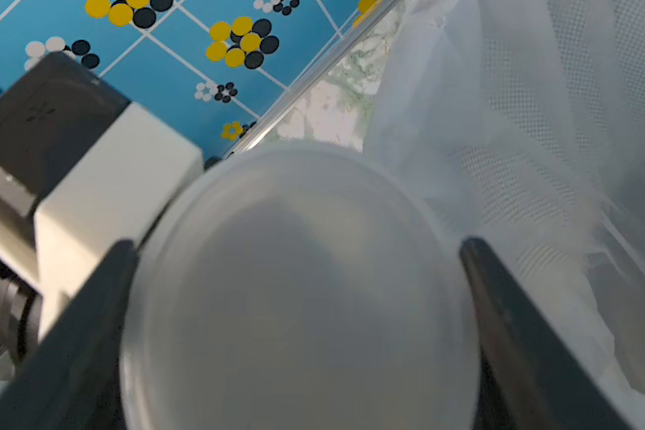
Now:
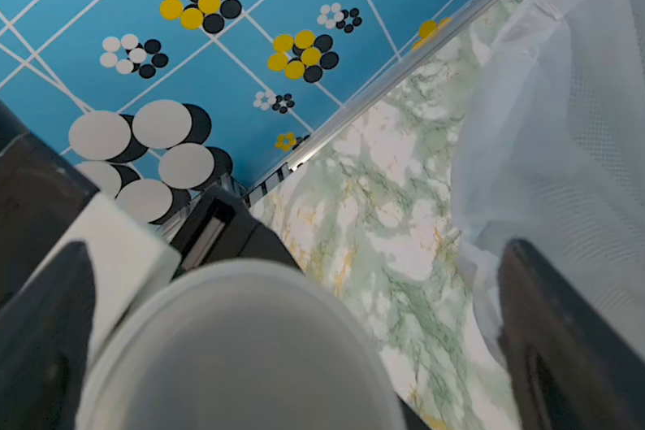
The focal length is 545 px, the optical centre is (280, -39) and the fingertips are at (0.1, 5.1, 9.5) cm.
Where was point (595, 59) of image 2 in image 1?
[507, 22]
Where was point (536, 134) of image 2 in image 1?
[448, 104]
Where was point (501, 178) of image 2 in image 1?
[414, 153]
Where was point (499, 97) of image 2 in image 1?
[408, 71]
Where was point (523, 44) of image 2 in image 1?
[431, 14]
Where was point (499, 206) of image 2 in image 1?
[413, 182]
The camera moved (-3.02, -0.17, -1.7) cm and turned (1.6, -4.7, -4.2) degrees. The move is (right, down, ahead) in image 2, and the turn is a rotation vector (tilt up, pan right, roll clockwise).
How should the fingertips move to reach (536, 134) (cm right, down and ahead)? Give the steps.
Match in image 1: (448, 104)
Lens distortion: small
Corrected for the turn = (448, 104) rotated by (-1.6, 4.7, 4.2) degrees = (488, 139)
Parallax in x = 488 - 536 = -48 px
Pixels from centre = 488 - 280 = 208 px
Depth = (focal length * move right - pixels from centre * move ahead) / parallax = (545 * (-3.02) - 208 * (-1.7)) / (-48) = (-1645.9 - (-353.6)) / (-48) = -1292.3 / (-48) = 26.9 cm
Right of the camera ~ 12.6 cm
Down from the camera ~ 7.9 cm
From the fingertips = (right, down, depth) - fingertips = (12.6, 7.9, 26.9) - (0.1, 5.1, 9.5) = (12.5, 2.8, 17.4) cm
Would closing now pinch that exact spot? no
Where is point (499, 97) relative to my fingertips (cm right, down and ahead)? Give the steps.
Match in image 1: (408, 71)
Lens distortion: small
Corrected for the turn = (408, 71) rotated by (-1.6, 4.7, 4.2) degrees = (448, 101)
Parallax in x = 448 - 499 = -51 px
Pixels from centre = 448 - 280 = 168 px
Depth = (focal length * move right - pixels from centre * move ahead) / parallax = (545 * (-3.02) - 168 * (-1.7)) / (-51) = (-1645.9 - (-285.6)) / (-51) = -1360.3 / (-51) = 26.7 cm
Right of the camera ~ 10.7 cm
Down from the camera ~ 6.2 cm
From the fingertips = (right, down, depth) - fingertips = (10.7, 6.2, 26.7) - (0.1, 5.1, 9.5) = (10.6, 1.1, 17.2) cm
Would closing now pinch that exact spot? no
